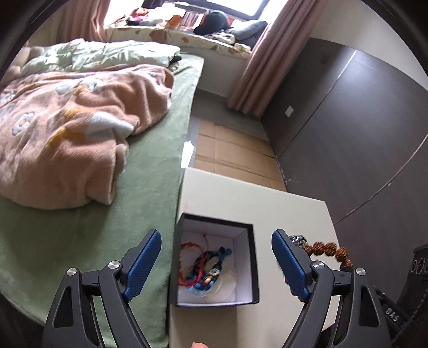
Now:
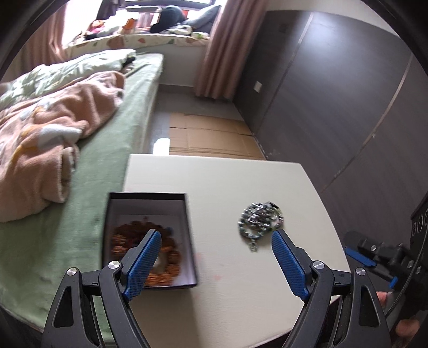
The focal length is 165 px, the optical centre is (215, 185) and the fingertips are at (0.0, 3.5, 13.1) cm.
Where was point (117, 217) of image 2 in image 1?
[181, 234]
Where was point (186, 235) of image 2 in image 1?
[248, 260]
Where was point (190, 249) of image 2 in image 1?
[253, 274]
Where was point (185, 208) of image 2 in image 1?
[253, 237]
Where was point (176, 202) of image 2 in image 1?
[241, 229]
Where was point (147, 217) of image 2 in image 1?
[205, 236]
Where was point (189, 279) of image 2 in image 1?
[242, 297]
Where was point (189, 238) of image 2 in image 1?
[255, 264]
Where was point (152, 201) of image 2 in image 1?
[218, 226]
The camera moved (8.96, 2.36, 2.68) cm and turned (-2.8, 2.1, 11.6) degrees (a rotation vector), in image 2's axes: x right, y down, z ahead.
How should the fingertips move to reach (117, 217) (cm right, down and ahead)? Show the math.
Match in image 1: (181, 234)
Lens distortion: too large to triangulate
Estimated depth ≈ 18.3 cm
Right of the camera ≈ -12.6 cm
Down from the camera ≈ 4.1 cm
From the fingertips = (right, down, depth) - fingertips = (-12.6, 4.1, 18.3) - (0.0, 3.5, 13.1) = (-12.6, 0.6, 5.2) cm
Between the fingers? no
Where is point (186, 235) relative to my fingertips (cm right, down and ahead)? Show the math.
Match in image 1: (248, 260)
Lens distortion: too large to triangulate
Estimated depth ≈ 18.5 cm
Right of the camera ≈ -3.4 cm
Down from the camera ≈ 5.8 cm
From the fingertips = (right, down, depth) - fingertips = (-3.4, 5.8, 18.5) - (0.0, 3.5, 13.1) = (-3.4, 2.3, 5.4) cm
Between the fingers? no
